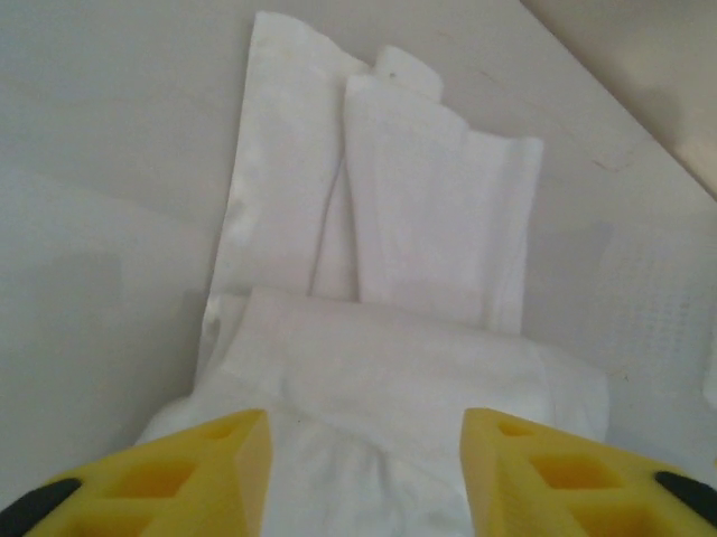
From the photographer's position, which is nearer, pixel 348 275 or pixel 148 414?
pixel 148 414

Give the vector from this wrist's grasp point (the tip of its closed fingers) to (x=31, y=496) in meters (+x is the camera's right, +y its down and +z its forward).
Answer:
(-0.047, -0.003, -0.033)

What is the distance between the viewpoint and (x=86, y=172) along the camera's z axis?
165mm

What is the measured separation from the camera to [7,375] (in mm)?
151

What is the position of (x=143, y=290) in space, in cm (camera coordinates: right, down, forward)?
(-8.6, 0.9, 17.5)

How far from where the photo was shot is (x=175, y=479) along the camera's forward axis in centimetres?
7.3

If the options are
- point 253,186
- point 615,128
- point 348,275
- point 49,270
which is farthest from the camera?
point 615,128

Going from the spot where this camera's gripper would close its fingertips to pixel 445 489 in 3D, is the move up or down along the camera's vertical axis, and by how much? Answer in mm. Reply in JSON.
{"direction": "down", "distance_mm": 65}

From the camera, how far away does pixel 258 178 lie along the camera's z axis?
202 millimetres

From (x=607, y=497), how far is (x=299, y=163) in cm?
18.5

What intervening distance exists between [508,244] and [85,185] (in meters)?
0.240

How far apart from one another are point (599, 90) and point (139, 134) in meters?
0.350

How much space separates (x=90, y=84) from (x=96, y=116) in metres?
0.012

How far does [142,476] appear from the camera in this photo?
70 mm

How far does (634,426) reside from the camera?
380mm

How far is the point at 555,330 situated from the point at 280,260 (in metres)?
0.218

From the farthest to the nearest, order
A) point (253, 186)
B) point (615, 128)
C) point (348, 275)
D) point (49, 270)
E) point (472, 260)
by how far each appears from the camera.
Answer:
point (615, 128) → point (472, 260) → point (348, 275) → point (253, 186) → point (49, 270)

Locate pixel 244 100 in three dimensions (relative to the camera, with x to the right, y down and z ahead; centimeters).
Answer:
(-5.2, -7.6, 19.9)

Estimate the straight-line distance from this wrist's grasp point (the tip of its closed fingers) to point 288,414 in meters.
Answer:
0.083

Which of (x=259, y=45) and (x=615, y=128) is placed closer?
(x=259, y=45)

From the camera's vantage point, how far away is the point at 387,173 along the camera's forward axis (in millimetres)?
241

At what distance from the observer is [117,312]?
0.558 feet

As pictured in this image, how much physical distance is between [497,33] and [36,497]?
0.328 metres

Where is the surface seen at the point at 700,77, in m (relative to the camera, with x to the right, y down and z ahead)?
(0.261, -0.145, 0.333)

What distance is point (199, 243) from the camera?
18.7 centimetres

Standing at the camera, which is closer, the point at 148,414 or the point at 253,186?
the point at 148,414

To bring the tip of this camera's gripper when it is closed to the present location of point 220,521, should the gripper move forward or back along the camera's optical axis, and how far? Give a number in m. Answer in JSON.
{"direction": "back", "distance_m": 0.029}
